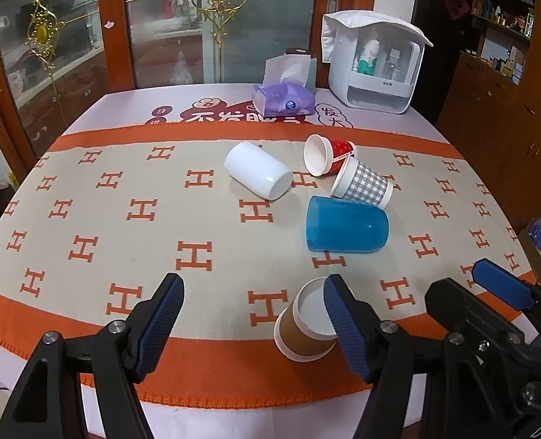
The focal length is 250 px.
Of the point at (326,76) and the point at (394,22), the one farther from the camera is the point at (326,76).
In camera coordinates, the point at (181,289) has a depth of 117 mm.
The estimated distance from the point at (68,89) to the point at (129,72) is 1118 mm.
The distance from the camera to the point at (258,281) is 299 mm.
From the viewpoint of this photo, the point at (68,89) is 1129 mm away.
